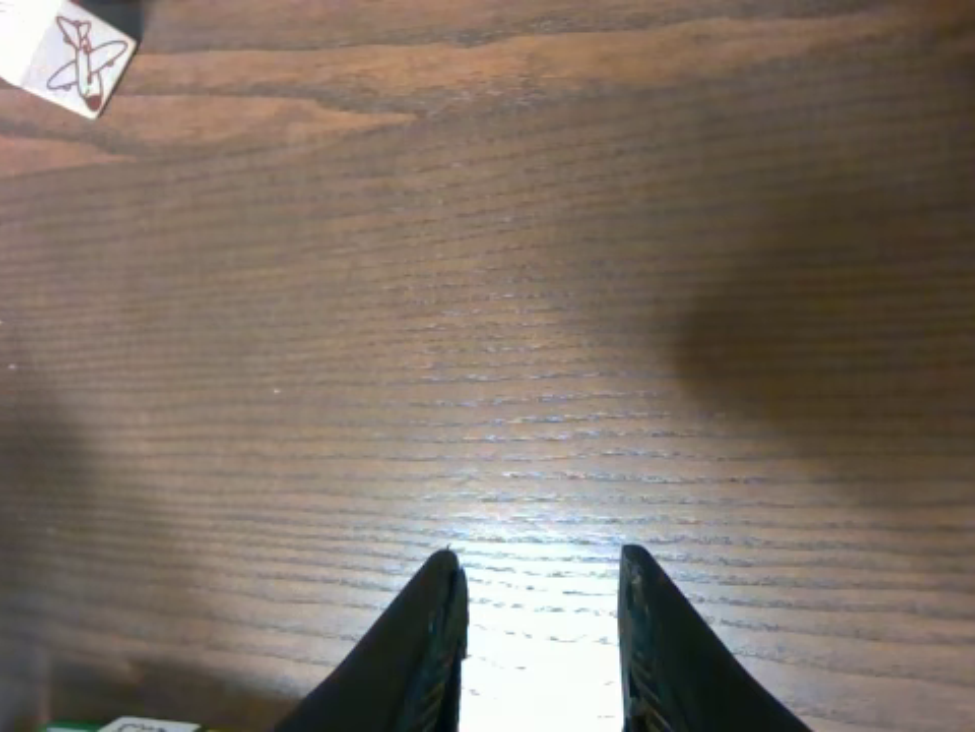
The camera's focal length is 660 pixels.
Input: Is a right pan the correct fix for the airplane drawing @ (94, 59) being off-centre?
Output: no
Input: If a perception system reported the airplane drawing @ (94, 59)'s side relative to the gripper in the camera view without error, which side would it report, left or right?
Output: left
